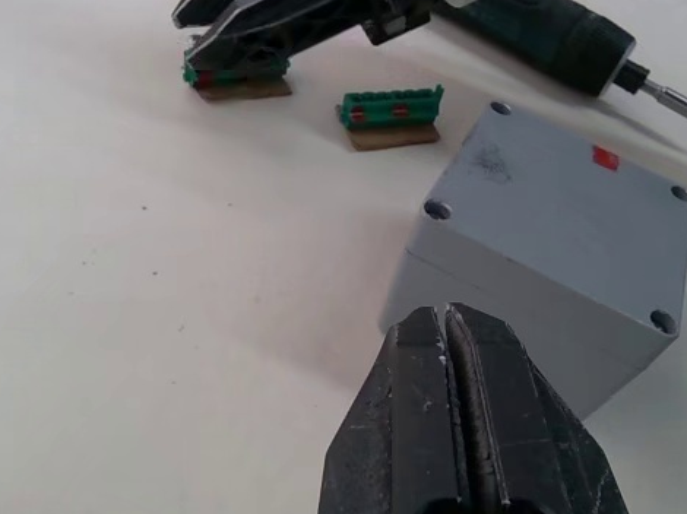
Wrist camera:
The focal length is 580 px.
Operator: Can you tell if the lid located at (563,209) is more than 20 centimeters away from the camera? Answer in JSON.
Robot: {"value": false}
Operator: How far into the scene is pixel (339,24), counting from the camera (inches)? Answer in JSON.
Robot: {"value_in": 9.4}
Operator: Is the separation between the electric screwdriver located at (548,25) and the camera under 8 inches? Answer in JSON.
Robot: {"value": false}
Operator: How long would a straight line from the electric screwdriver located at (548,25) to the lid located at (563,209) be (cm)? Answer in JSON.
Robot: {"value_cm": 18.6}
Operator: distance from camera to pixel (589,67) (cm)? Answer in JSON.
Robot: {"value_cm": 31.0}
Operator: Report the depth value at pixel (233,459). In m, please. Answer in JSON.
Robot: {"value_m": 0.163}
